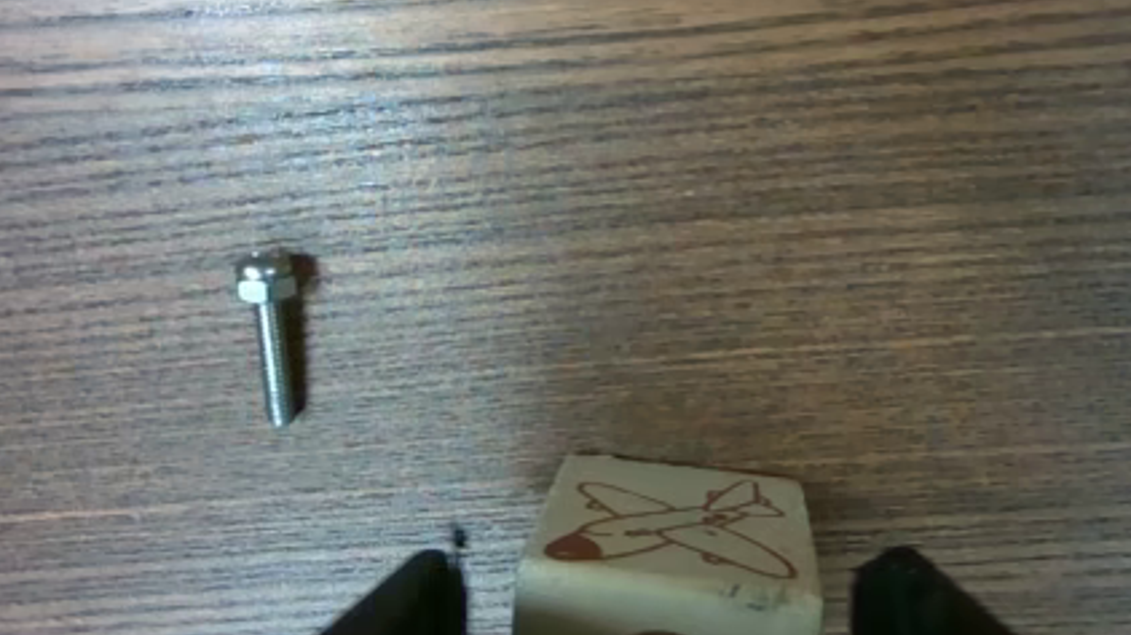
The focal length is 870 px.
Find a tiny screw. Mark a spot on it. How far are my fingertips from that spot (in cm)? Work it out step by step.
Where the fingertips would meet: at (667, 594), depth: about 9.5 cm
Tiny screw: at (266, 285), depth: about 10.8 cm
Ahead = object depth - fingertip depth = 10.8 - 9.5 = 1.3 cm
Right of the fingertips: about -5.0 cm
Down from the fingertips: about -3.4 cm
Distance = sqrt(ahead^2 + right^2 + down^2) = sqrt(1.3^2 + (-5.0)^2 + (-3.4)^2) = 6.2 cm
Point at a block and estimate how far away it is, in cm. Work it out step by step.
Position in the image: (666, 588)
Edge pixels: (514, 608), (819, 625)
Span in the image = sqrt((819 - 514)^2 + (625 - 608)^2) = 305 px
Real span: about 2.9 cm
Distance from the camera = focal length * real span / span in the image = 870 * 2.9 / 305 = 8.3 cm
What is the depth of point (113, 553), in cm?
12.2
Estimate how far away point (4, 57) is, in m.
0.112
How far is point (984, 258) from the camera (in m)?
0.107
